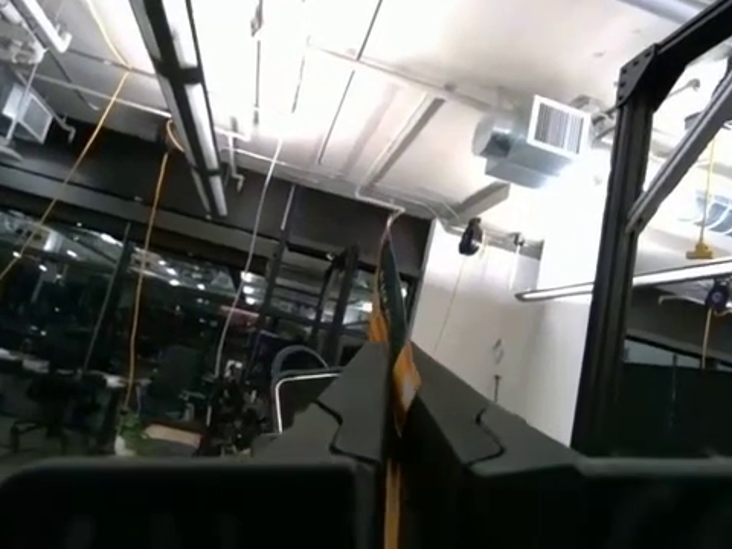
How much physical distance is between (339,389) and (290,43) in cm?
329.8

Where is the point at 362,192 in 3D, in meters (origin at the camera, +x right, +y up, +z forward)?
(-0.043, 0.798, 4.857)

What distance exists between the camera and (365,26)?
276.7 centimetres

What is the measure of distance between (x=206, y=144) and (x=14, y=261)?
2.871 metres

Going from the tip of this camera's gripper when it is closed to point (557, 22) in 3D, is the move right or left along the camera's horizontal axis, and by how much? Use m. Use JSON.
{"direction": "right", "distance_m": 0.938}

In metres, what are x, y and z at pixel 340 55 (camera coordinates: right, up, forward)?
(-0.156, 1.336, 3.014)

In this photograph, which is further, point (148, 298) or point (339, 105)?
point (148, 298)

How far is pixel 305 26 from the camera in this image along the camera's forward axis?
287.4 centimetres

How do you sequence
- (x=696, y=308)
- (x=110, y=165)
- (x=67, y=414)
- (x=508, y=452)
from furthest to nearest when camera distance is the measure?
1. (x=696, y=308)
2. (x=110, y=165)
3. (x=67, y=414)
4. (x=508, y=452)

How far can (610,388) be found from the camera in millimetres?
589

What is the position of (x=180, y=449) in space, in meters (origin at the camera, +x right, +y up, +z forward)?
(-0.818, -0.771, 2.130)

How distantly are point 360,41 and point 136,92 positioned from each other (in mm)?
2285

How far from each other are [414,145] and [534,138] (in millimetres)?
1316

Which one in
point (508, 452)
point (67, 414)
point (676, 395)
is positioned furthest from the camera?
point (67, 414)

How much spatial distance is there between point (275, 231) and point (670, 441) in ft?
12.216

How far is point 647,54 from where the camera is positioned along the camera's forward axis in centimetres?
66.9

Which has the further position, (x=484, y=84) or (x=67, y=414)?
(x=67, y=414)

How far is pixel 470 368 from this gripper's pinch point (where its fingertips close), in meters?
4.931

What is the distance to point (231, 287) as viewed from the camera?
4780mm

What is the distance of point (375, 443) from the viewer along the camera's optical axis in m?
0.064

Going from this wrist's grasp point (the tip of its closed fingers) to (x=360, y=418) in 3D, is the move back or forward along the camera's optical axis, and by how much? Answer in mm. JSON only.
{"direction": "back", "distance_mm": 40}

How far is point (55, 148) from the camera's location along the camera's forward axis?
4.683m

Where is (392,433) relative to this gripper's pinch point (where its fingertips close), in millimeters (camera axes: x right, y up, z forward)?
(-1, -8, -21)

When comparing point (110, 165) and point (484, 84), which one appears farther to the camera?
point (110, 165)

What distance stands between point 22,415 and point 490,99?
4725 mm

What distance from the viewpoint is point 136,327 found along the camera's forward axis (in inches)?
178.28

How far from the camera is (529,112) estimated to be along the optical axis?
2.805 meters
